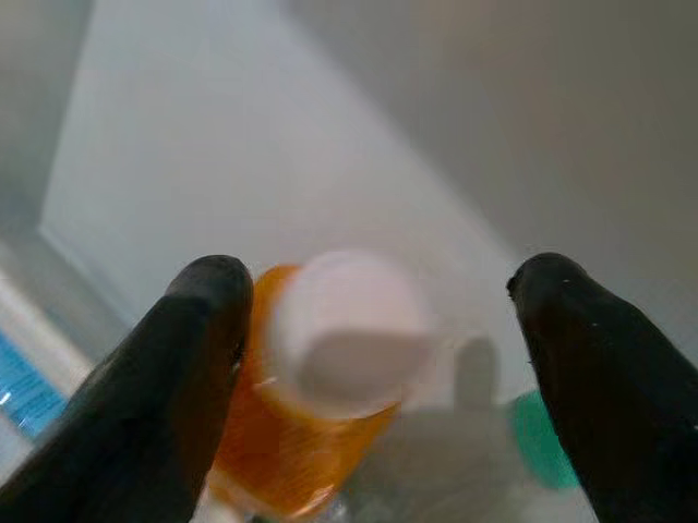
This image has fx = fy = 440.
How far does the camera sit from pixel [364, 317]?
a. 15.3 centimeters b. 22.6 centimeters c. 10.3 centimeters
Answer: c
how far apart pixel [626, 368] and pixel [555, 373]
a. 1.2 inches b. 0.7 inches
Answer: b
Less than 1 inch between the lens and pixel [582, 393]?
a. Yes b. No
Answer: b
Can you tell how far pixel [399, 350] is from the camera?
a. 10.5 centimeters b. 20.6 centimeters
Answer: a
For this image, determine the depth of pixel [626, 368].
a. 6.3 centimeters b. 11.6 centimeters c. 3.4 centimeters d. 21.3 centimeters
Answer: a
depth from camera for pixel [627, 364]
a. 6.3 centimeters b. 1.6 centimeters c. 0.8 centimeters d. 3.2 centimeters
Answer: a
